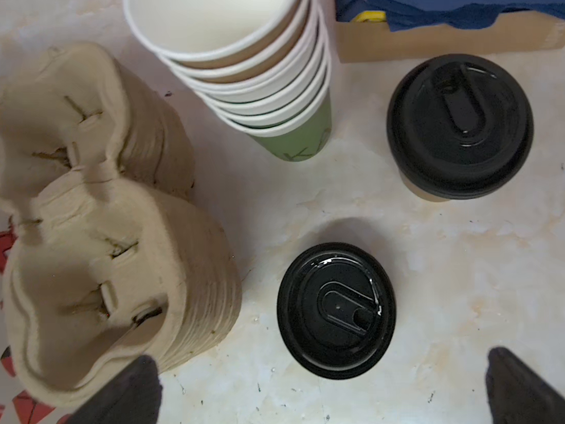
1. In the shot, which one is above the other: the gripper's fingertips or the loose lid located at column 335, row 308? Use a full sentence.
In the shot, the loose lid located at column 335, row 308 is above the gripper's fingertips.
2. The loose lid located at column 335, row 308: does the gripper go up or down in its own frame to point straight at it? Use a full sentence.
In the gripper's frame, the vertical direction toward the loose lid located at column 335, row 308 is down.
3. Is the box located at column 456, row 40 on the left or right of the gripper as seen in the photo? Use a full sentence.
Aligning the TCP with the box located at column 456, row 40 requires a shift to the right.
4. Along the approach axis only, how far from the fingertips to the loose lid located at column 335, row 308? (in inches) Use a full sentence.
The remaining forward travel before the fingers are even with the loose lid located at column 335, row 308 is 5.5in.
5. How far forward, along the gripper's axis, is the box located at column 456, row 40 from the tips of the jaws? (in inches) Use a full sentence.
The fingertips would come level with the box located at column 456, row 40 after a forward move of 10.3in.
